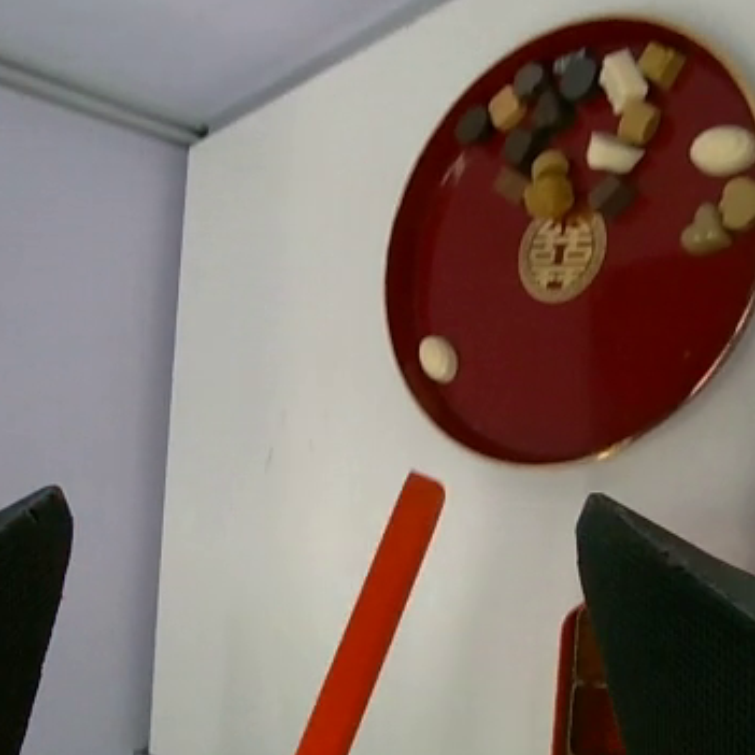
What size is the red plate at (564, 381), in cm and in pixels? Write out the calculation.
Physical size ≈ 29.3 cm
Edge pixels: (482, 453), (681, 31)
Size in pixels = √((681 − 482)² + (453 − 31)²) = 467 px
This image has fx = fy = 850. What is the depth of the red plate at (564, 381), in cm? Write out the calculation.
Depth = focal length × physical size / size in pixels = 850 × 29.3 / 467 = 53.3 cm
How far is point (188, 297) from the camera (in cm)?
96.1
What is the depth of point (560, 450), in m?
0.555
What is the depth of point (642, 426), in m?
0.509
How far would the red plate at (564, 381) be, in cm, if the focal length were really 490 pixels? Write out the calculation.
Depth = focal length × physical size / size in pixels = 490 × 29.3 / 467 = 30.7 cm
